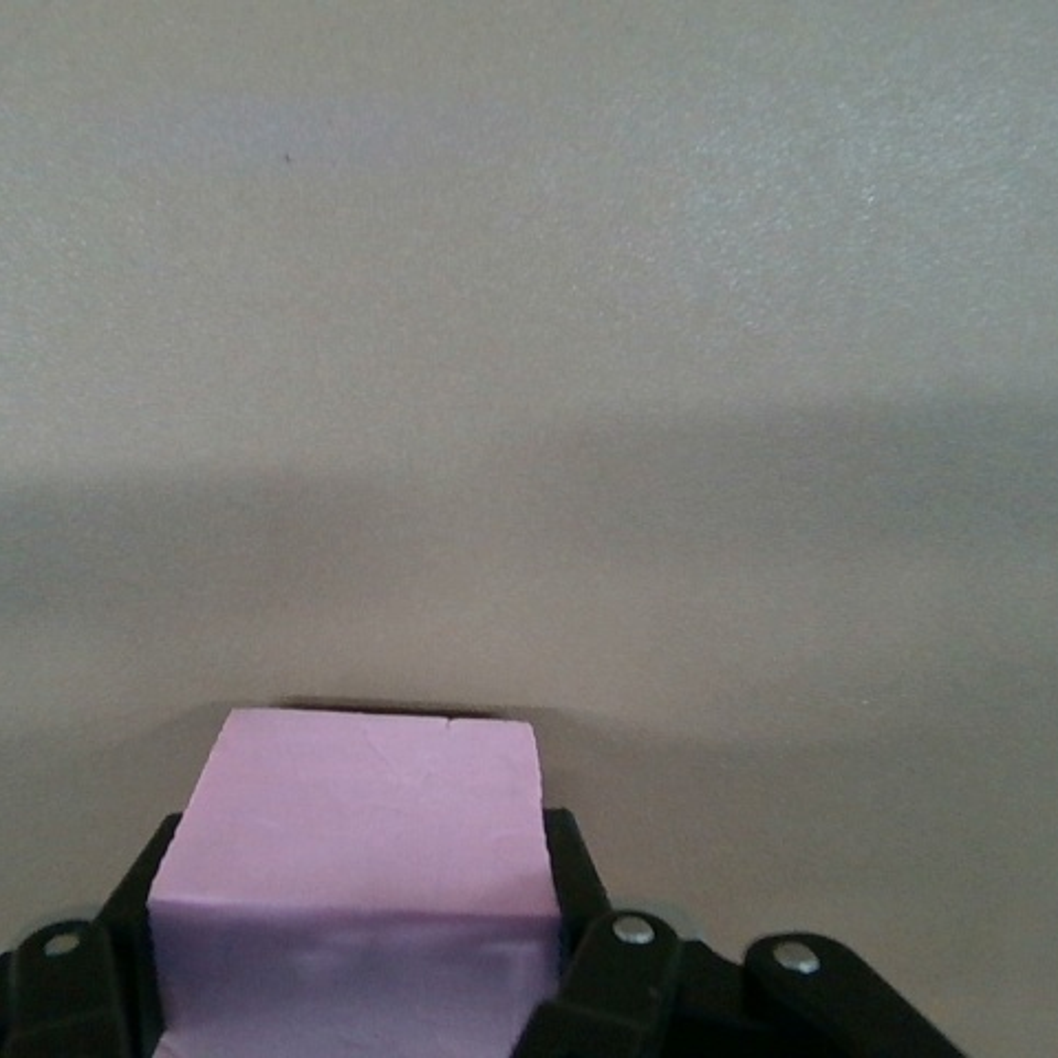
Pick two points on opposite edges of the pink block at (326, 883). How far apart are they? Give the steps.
True size ≈ 5.9 cm
Endpoints: (155, 883), (549, 883)
Size in pixels = 549 − 155 = 394 px
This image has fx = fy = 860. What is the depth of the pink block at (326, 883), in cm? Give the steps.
Depth = focal length × true size / size in pixels = 860 × 5.9 / 394 = 12.9 cm
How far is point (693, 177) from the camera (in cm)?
16.3
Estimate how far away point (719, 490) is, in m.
0.174
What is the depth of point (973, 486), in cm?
17.3
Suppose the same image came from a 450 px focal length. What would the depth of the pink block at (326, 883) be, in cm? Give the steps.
Depth = focal length × true size / size in pixels = 450 × 5.9 / 394 = 6.7 cm
